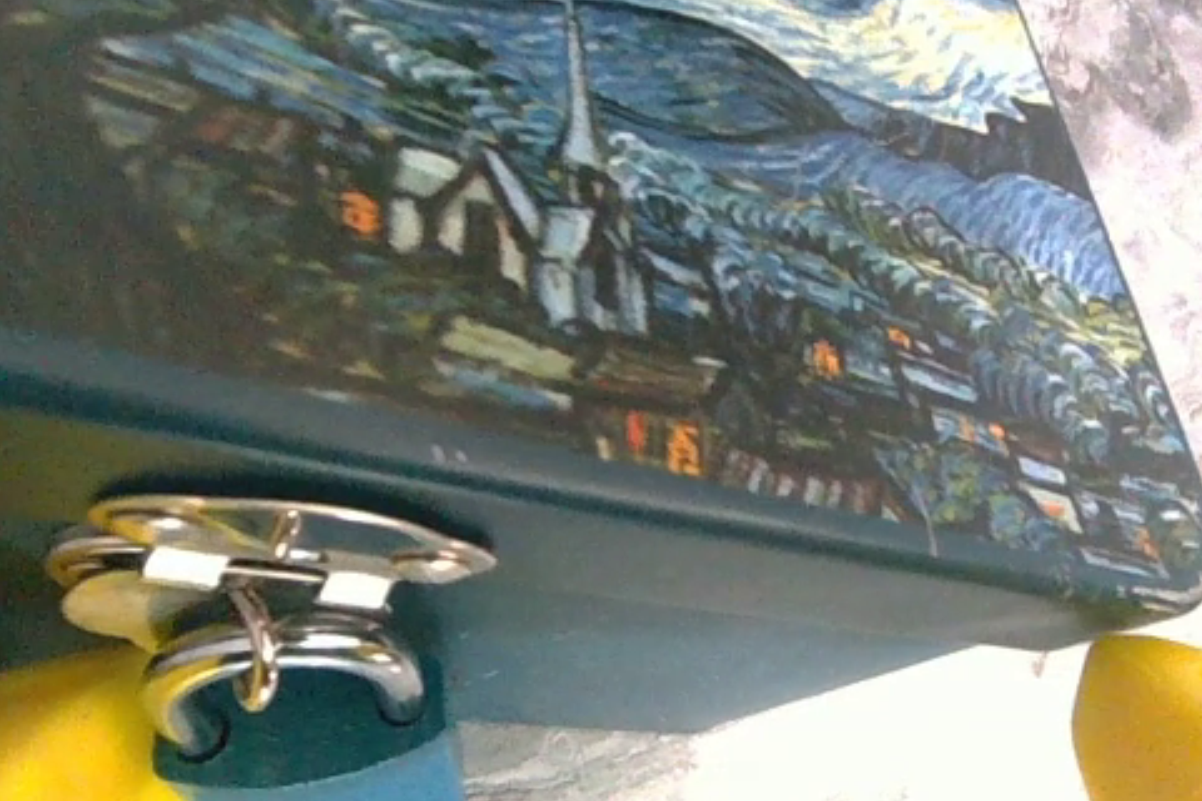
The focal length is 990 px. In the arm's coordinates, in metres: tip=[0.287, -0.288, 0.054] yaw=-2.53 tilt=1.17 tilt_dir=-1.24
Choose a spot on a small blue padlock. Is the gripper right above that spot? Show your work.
Small blue padlock: pixel (339, 759)
Where the gripper would land: (634, 691)
Gap right in the picture ≈ -0.026 m
Gap up in the picture ≈ -0.009 m
Picture right, in the arm's axes = (cos(yaw), sin(yaw)) = (cos(-2.53), sin(-2.53)) = (-0.819, -0.574)
Picture up, in the arm's axes = (-sin(yaw), cos(yaw)) = (0.574, -0.819)
Move = gap right × picture right + gap up × picture up = -0.026 × (-0.819, -0.574) + (-0.009) × (0.574, -0.819) = (0.016, 0.022) m
New position = tip + move = (0.287, -0.288) + (0.016, 0.022) = (0.303, -0.266) m
Distance to move = √(0.016² + 0.022²) = 0.027 m
Lined up (within 0.02 m)? 0.027 ≥ 0.02, so no
